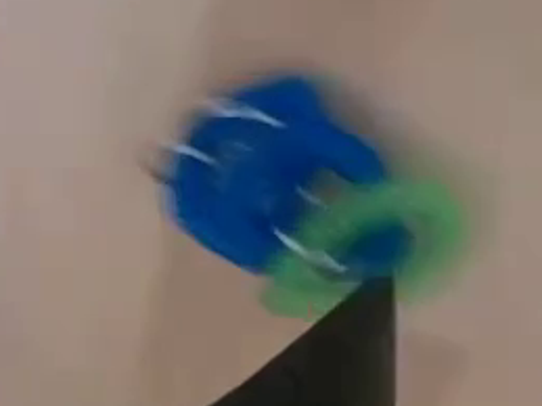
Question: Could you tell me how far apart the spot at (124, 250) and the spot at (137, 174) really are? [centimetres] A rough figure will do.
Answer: about 3 centimetres

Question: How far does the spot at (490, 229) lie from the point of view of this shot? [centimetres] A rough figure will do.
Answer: about 18 centimetres

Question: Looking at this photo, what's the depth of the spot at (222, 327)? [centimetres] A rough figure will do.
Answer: about 23 centimetres

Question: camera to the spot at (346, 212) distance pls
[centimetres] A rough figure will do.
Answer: about 18 centimetres

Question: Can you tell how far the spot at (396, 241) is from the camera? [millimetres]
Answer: about 185 millimetres

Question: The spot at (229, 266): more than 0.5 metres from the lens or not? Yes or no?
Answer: no

